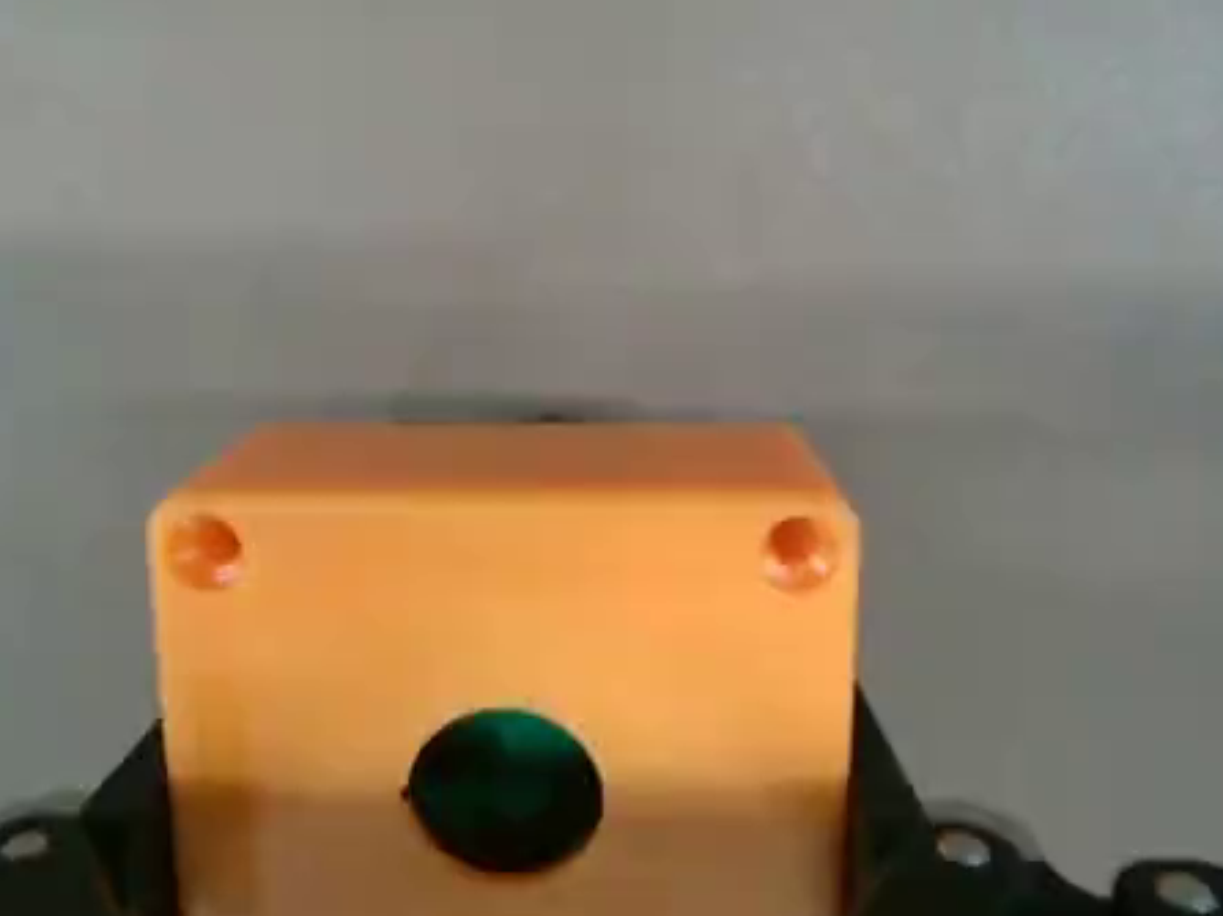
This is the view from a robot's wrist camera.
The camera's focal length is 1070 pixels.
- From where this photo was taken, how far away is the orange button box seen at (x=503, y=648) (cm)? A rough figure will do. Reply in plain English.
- The z-distance from the camera to the orange button box seen at (x=503, y=648) is 12 cm.
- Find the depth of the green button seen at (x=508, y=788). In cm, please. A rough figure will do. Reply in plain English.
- The distance from the camera to the green button seen at (x=508, y=788) is 12 cm.
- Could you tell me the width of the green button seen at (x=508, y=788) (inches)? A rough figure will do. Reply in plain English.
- To fit around the green button seen at (x=508, y=788), the fingers should spread 1 in.
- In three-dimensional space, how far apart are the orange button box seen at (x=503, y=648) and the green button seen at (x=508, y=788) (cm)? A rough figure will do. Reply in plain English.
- The estimated distance from the green button seen at (x=508, y=788) to the orange button box seen at (x=503, y=648) is 2 cm.
